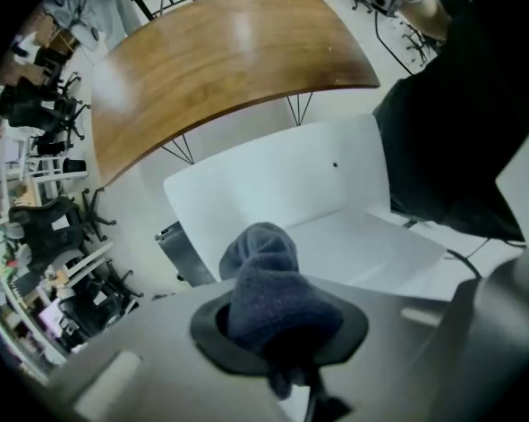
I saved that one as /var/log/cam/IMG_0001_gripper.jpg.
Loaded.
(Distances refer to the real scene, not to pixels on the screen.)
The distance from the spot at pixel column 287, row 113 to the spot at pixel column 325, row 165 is 97.2cm.
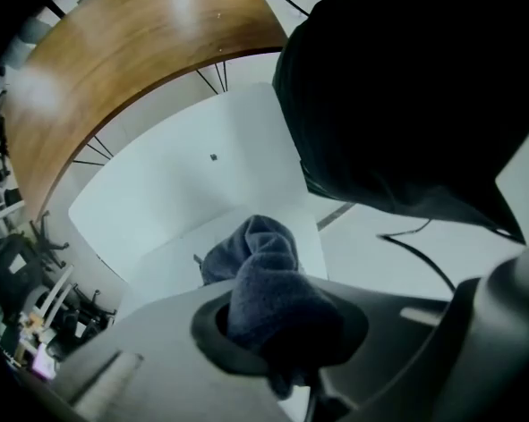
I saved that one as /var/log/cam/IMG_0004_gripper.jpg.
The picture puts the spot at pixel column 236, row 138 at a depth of 25.8cm.
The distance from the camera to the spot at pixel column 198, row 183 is 26.8cm.
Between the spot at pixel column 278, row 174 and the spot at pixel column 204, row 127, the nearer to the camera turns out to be the spot at pixel column 204, row 127.
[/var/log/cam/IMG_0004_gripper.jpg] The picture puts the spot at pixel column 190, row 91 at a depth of 71.0cm.
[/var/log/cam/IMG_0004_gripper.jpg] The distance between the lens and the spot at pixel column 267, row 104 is 24.9cm.
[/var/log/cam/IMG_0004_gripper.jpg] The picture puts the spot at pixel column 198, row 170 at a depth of 25.9cm.
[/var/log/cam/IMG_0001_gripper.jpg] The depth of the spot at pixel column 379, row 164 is 31.4cm.
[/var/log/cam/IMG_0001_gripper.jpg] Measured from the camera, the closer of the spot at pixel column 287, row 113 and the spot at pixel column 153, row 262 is the spot at pixel column 287, row 113.
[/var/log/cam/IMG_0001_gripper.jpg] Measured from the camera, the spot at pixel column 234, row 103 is 27.5cm away.
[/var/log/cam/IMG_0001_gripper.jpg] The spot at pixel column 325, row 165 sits 31.4cm from the camera.
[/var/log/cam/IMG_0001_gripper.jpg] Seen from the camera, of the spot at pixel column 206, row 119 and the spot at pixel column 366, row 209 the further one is the spot at pixel column 366, row 209.
